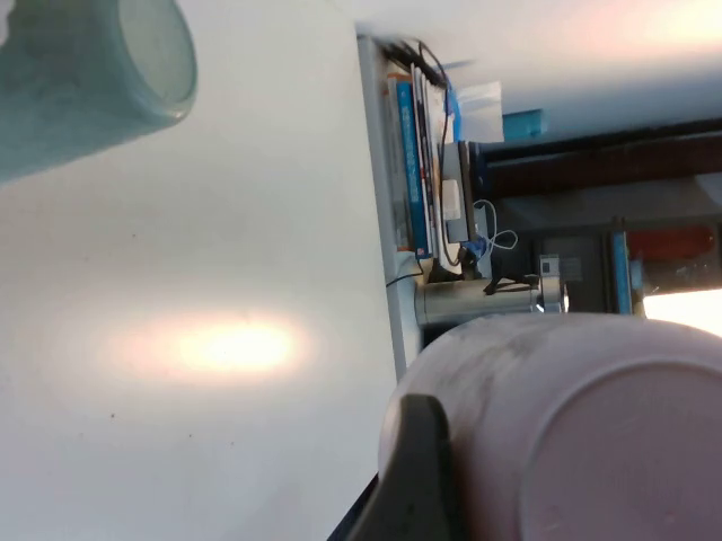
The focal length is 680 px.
What's the range from the camera to the point at (289,69) (mm)?
467
What's the range from the camera to the point at (407,448) (mm)?
92
What's the range from the camera to the point at (283,271) (mm)?
430
What's the range from the camera to the point at (472,470) (mm)?
105
What's the range from the camera to the point at (107,47) (mm)?
217
What's the range from the camera to the point at (279,345) (mm)?
415
